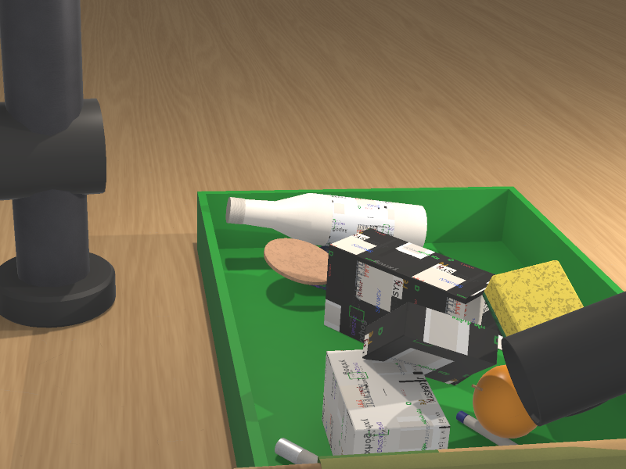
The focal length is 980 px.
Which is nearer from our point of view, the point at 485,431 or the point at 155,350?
the point at 485,431

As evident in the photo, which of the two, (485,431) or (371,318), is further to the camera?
(371,318)

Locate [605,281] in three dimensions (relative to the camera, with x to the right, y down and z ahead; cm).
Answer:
(29.7, 4.7, 99.0)

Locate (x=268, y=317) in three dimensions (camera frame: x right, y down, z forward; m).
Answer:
(-0.048, 0.088, 1.033)

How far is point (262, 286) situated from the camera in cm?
110.2

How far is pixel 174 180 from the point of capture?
141.2cm

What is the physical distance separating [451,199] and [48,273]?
505mm

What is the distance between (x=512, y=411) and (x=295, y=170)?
2.442ft

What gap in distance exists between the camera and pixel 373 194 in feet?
3.936

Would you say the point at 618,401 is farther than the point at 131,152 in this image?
No

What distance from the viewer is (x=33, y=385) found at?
894 millimetres

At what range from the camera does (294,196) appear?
1134 millimetres

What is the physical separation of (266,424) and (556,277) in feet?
0.966

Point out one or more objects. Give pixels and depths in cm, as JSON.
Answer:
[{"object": "coaster", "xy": [297, 260], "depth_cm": 107.2}, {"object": "mug", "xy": [570, 360], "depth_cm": 73.6}, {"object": "bottle", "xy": [330, 217], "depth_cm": 111.5}, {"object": "box", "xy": [431, 342], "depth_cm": 77.0}]

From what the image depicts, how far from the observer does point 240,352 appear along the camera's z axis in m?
0.820

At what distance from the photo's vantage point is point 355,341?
99.5cm

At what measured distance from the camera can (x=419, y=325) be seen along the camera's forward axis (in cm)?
77.1

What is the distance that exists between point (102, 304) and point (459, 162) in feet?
2.383
